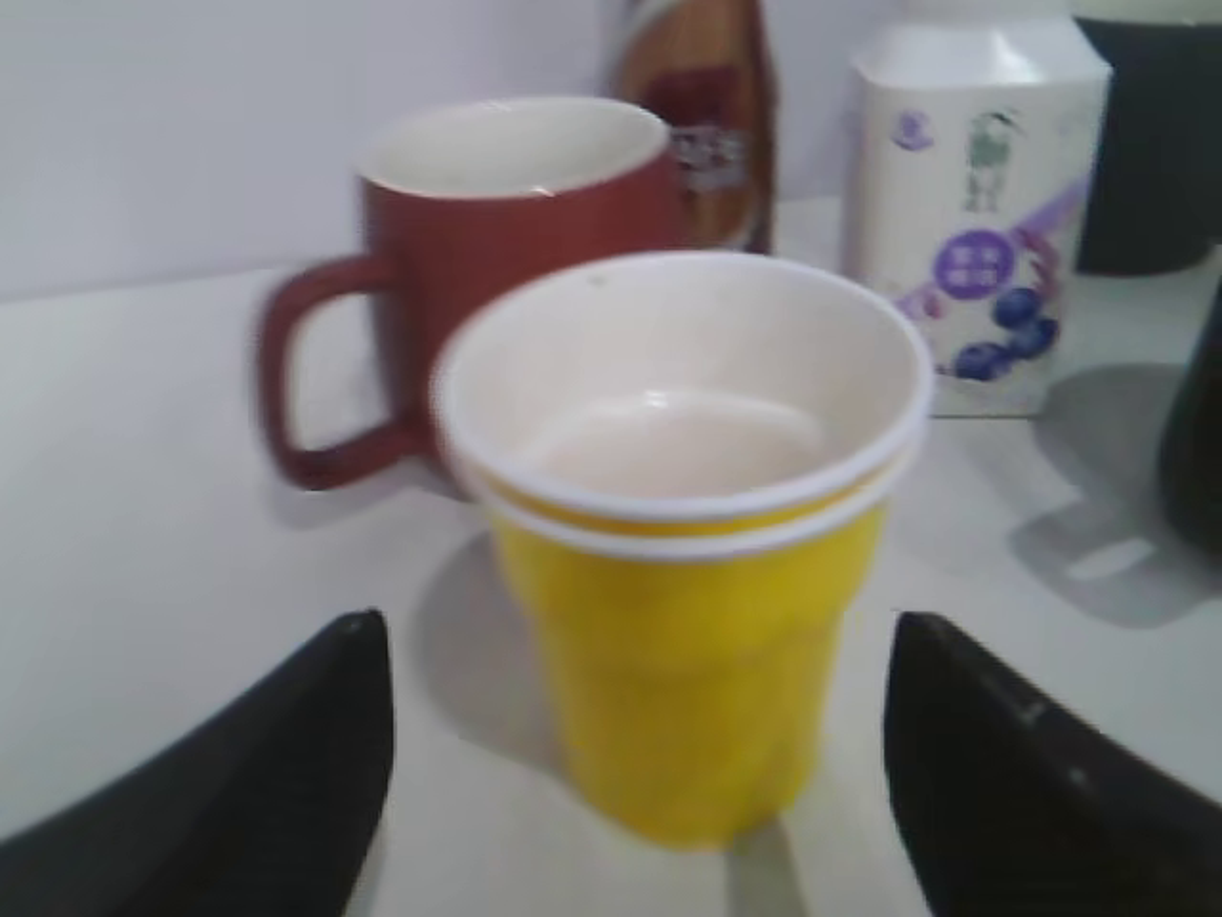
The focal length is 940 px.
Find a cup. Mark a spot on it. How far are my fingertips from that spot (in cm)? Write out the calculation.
Where the fingertips would meet: at (632, 704), depth ≈ 12.0 cm
Cup: at (489, 195), depth ≈ 19.9 cm
Ahead = object depth − fingertip depth = 19.9 − 12.0 = 7.9 cm
Right of the fingertips ≈ -2.8 cm
Down from the fingertips ≈ -8.4 cm
Straight-line distance = √(ahead² + right² + down²) = √(7.9² + (-2.8)² + (-8.4)²) = 11.9 cm
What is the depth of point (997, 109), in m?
0.215
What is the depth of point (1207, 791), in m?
0.164
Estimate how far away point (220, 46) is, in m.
0.350
